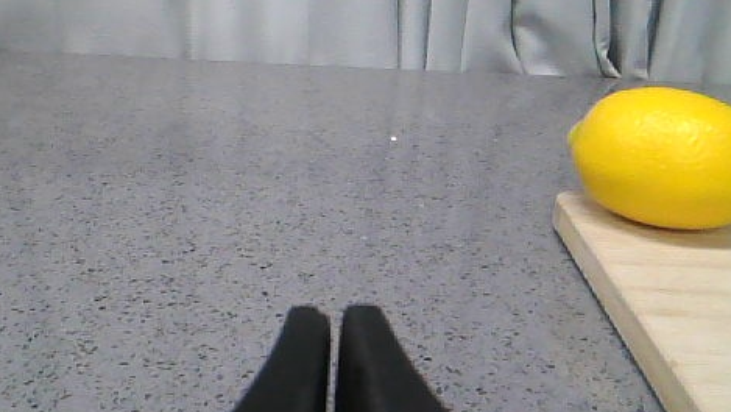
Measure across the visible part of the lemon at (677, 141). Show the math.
Real size ≈ 6.3 cm
Opposite edges: (677, 89), (677, 228)
Apparent size = 228 − 89 = 139 px
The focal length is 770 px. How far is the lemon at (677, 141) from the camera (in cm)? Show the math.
Depth = focal length × real size ÷ apparent size = 770 × 6.3 ÷ 139 = 34.9 cm
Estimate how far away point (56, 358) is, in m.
0.280
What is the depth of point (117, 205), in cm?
40.7
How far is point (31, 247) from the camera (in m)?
0.358
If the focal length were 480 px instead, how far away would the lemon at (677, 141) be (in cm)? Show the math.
Depth = focal length × real size ÷ apparent size = 480 × 6.3 ÷ 139 = 21.8 cm
